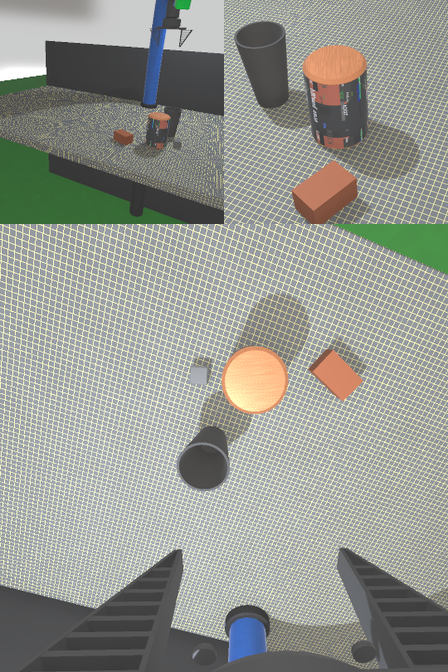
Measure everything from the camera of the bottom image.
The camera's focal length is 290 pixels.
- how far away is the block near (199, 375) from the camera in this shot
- 40.1 cm.
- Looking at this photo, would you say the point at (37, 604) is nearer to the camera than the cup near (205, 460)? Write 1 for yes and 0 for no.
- 0
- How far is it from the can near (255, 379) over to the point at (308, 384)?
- 14.0 cm.
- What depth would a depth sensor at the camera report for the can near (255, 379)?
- 31.4 cm.
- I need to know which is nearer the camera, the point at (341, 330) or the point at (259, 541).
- The point at (341, 330).
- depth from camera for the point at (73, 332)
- 41.6 cm.
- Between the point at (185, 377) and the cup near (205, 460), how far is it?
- 12.6 cm.
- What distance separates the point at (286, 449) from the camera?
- 45.5 cm.
